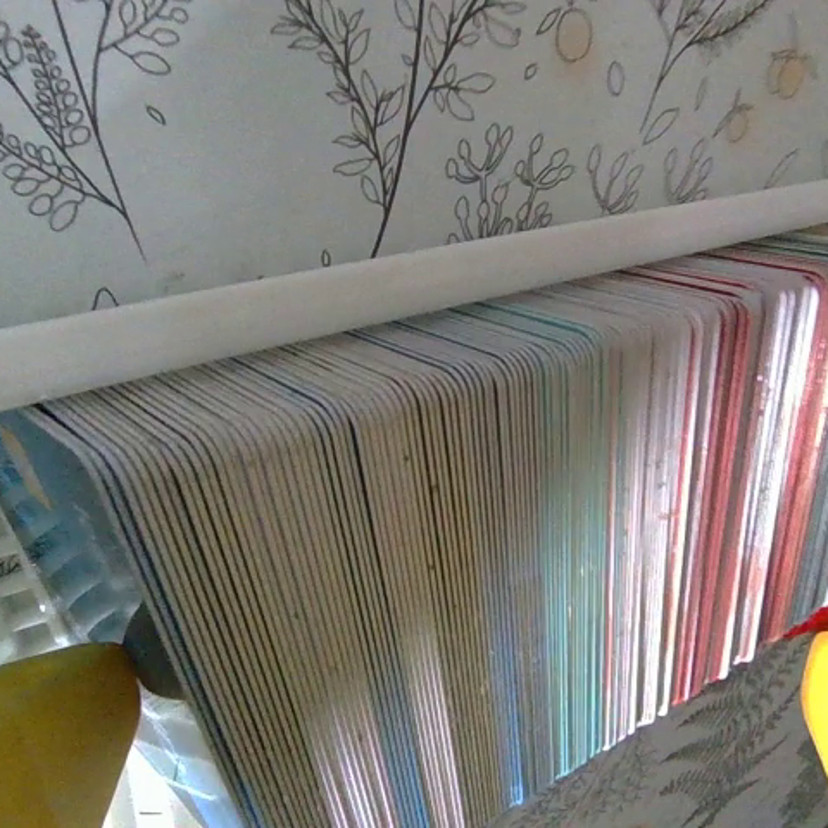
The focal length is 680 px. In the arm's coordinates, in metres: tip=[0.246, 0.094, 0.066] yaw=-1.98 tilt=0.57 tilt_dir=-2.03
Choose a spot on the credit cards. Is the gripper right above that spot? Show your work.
Credit cards: at (509, 520)
Going straight down, the gripper lands at: (469, 668)
Gap right in the image: about 0.006 m
Gap up in the image: about 0.023 m
Image right, in the arm's axes = (cos(yaw), sin(yaw)) = (cos(-1.98), sin(-1.98)) = (-0.398, -0.917)
Image up, in the arm's axes = (-sin(yaw), cos(yaw)) = (0.917, -0.398)
Move = gap right * image right + gap up * image up = 0.006 * (-0.398, -0.917) + 0.023 * (0.917, -0.398) = (0.019, -0.015) m
Goal = tip + move = (0.246, 0.094) + (0.019, -0.015) = (0.265, 0.079) m
Distance to move = sqrt(0.019^2 + (-0.015)^2) = 0.024 m
Lined up (within 0.02 m)? 0.024 >= 0.02, so no
